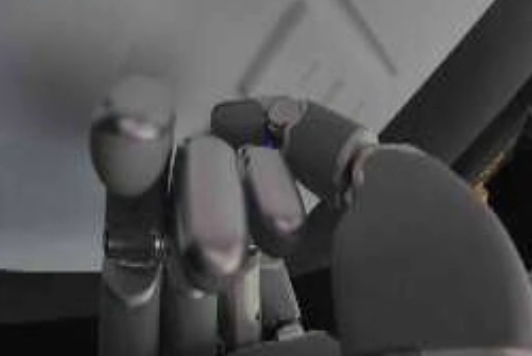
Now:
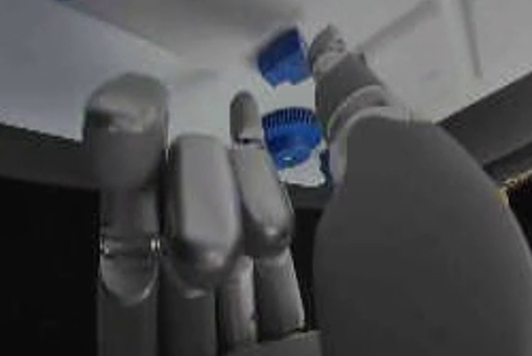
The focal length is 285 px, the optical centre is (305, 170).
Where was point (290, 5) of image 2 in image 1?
[140, 63]
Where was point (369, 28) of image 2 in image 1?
[243, 57]
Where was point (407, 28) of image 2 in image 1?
[279, 42]
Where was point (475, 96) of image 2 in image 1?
[402, 96]
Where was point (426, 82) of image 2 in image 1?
[334, 97]
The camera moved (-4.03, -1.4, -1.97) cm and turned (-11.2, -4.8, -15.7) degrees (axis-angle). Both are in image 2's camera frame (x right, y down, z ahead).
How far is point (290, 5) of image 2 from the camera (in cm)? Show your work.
Match in image 1: (140, 63)
Lens distortion: too large to triangulate
Estimated depth: about 12.2 cm
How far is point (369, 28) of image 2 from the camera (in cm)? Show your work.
Match in image 1: (243, 57)
Lens distortion: too large to triangulate
Estimated depth: about 14.8 cm
